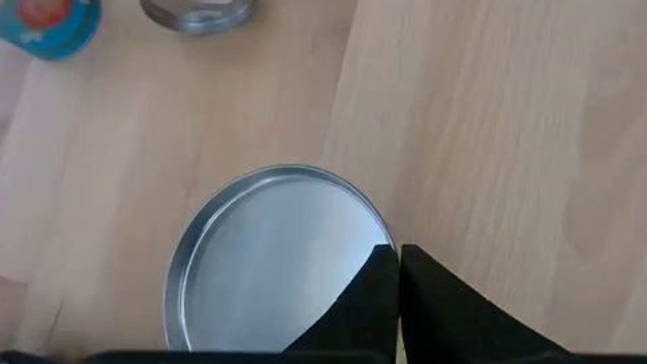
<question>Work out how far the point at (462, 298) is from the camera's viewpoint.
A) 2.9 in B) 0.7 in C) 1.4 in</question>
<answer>A</answer>
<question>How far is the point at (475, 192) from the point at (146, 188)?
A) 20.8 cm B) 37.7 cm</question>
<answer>A</answer>
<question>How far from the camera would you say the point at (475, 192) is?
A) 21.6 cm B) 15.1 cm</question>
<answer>A</answer>
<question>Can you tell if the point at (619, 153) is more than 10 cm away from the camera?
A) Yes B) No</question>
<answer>A</answer>
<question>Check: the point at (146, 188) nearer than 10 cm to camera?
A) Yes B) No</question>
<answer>B</answer>
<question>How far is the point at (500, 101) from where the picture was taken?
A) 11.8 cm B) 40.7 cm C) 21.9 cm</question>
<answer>C</answer>
